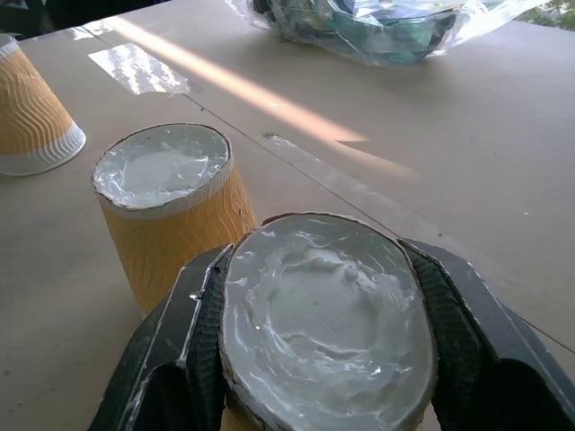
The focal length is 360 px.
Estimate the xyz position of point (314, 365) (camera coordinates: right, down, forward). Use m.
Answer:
(0.007, 0.030, 0.071)

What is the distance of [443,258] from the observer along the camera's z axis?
0.081m

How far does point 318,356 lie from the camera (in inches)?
2.86

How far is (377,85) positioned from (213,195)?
0.843ft

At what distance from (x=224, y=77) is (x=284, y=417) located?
1.173ft

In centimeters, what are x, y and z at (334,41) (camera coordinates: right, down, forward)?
(5.7, -19.2, 38.7)

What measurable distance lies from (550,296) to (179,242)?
0.176 meters

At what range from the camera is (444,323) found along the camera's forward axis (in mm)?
71

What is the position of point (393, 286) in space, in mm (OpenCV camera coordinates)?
(26, 16, 82)

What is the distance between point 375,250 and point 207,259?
1.66 inches

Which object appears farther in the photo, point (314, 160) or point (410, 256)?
point (314, 160)

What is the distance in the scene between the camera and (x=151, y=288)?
14.3cm

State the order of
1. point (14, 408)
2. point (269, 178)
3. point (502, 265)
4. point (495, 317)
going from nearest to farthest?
point (495, 317)
point (14, 408)
point (502, 265)
point (269, 178)

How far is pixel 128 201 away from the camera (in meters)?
0.123

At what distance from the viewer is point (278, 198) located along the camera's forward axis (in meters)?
0.232

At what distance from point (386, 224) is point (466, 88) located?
19.2 centimetres

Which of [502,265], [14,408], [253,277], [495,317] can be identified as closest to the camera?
[495,317]

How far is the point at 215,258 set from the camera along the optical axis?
0.089 metres

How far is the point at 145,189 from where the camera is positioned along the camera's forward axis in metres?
0.127

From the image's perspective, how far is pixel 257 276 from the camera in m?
0.086

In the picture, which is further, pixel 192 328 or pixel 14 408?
pixel 14 408

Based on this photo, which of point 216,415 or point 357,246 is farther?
point 357,246

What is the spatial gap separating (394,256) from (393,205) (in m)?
0.141
